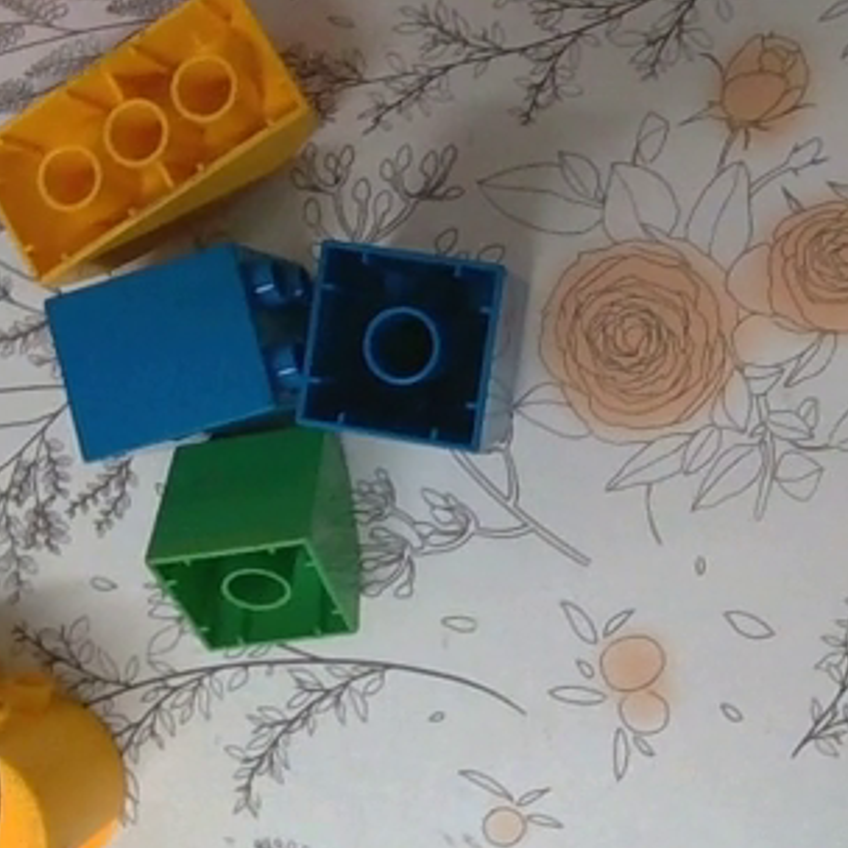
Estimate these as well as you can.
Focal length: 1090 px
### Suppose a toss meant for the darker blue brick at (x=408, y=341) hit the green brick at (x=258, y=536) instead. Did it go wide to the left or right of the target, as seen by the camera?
left

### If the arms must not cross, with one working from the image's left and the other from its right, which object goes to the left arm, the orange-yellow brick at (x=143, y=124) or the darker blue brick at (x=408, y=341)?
the orange-yellow brick

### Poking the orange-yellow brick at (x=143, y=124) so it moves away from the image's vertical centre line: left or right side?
right

